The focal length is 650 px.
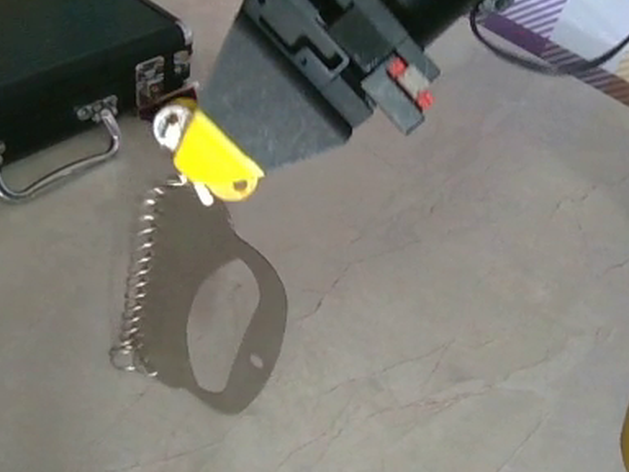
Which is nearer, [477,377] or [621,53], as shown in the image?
[477,377]

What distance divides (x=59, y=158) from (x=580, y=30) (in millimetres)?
614

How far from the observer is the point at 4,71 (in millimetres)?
433

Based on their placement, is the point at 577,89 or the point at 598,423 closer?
the point at 598,423

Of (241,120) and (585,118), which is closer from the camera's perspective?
(241,120)

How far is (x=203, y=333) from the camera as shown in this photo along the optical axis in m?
0.40

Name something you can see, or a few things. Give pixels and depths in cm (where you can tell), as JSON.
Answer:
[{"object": "silvery keyring", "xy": [136, 292]}, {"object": "tabletop", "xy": [482, 323], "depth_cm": 44.3}]

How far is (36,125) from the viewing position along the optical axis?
0.45 meters

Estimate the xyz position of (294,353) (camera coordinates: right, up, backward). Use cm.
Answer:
(-1.3, -7.1, -40.2)

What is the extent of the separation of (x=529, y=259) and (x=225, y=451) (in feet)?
0.89

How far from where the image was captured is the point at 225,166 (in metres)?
0.24

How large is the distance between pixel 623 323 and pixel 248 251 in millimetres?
269

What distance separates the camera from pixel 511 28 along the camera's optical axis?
819 mm

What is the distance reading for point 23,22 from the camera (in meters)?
0.48

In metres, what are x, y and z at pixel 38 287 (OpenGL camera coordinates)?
(-0.173, -0.032, -0.400)

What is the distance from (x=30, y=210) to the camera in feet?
1.45

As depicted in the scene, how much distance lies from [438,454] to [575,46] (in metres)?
0.58

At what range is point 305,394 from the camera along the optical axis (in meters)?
0.38
